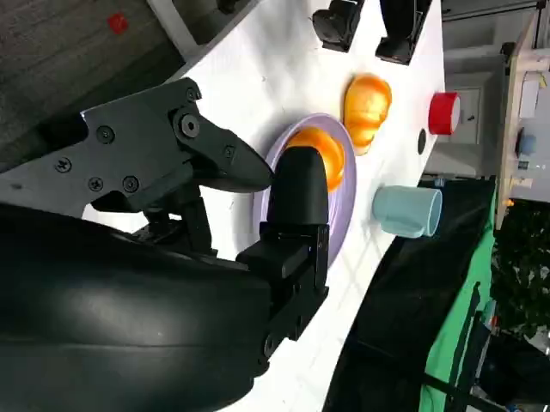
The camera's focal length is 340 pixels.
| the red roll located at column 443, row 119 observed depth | 72.6 cm |
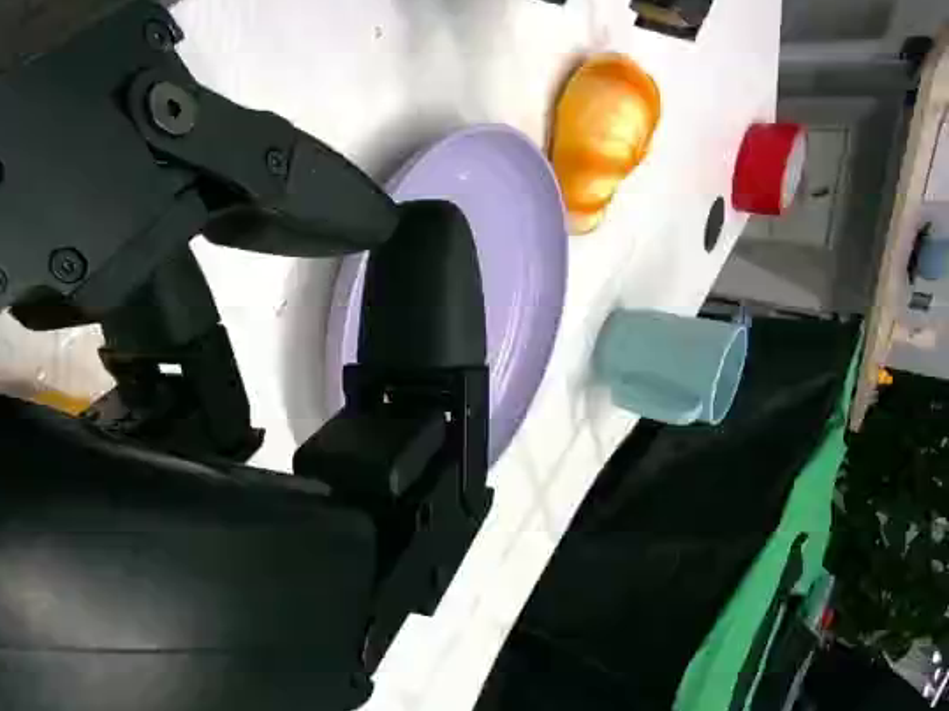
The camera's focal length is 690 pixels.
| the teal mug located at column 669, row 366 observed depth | 50.8 cm |
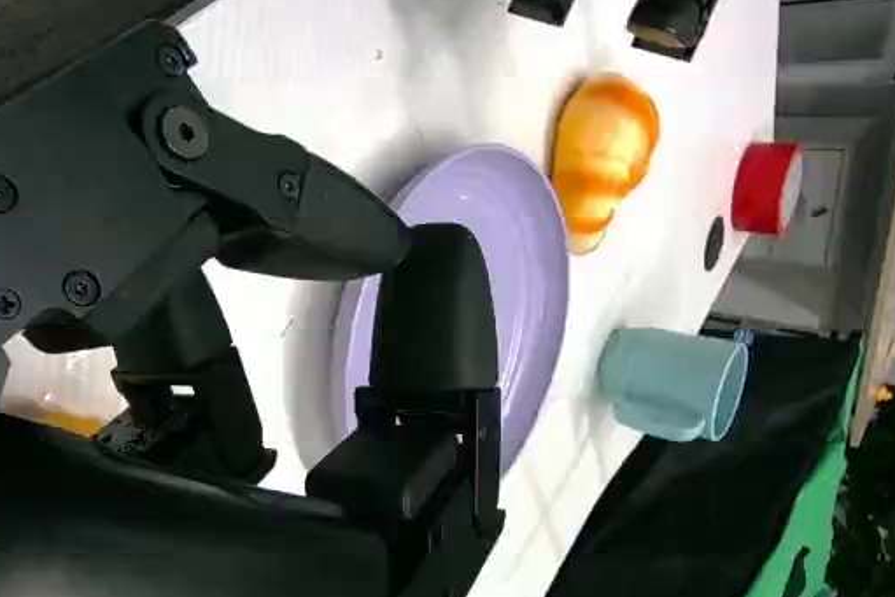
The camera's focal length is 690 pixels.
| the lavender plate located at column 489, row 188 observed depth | 35.0 cm |
